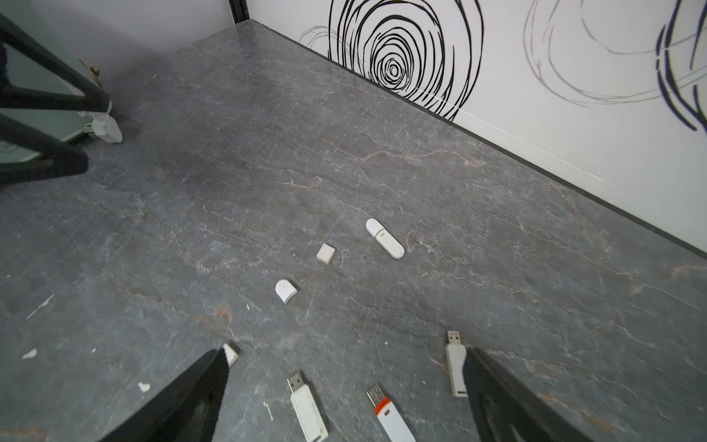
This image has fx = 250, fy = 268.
Please tell me the depth of the spot at (410, 217) as seen from the camera. Roughly is fine. -> 333mm
What's the camera's distance to the spot at (551, 278)? Roughly is fine. -> 299mm
what is distance of the spot at (375, 38) to the camera
Roughly is fine. -> 474mm
How far would I have to move to get from the spot at (551, 278) to the spot at (123, 178) in a straight line? Roughly is fine. -> 572mm
Of the spot at (222, 120) and the spot at (356, 35), which lies nearer to the camera? -> the spot at (222, 120)
